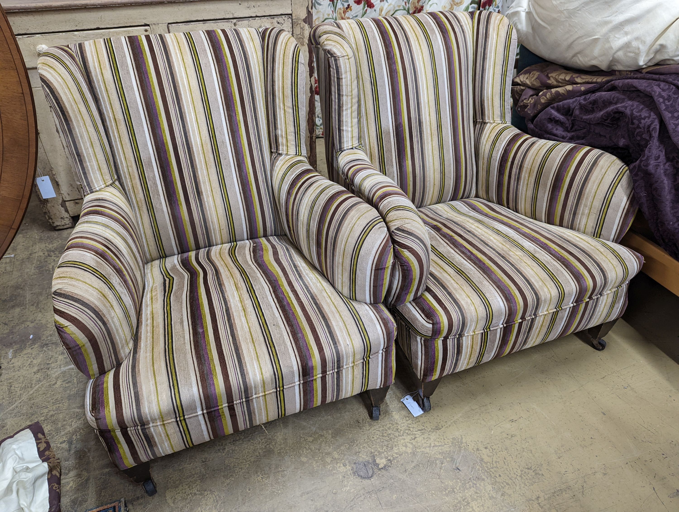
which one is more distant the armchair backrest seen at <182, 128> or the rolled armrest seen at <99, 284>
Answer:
The armchair backrest.
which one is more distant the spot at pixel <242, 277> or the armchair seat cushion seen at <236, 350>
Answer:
The spot at pixel <242, 277>.
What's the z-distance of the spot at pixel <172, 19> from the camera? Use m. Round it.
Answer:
1.81 m.
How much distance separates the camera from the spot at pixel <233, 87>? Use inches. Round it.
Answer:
52 in.
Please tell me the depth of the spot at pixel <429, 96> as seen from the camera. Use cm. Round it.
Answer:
147 cm.
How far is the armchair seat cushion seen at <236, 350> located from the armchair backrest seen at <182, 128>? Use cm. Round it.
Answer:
58 cm.
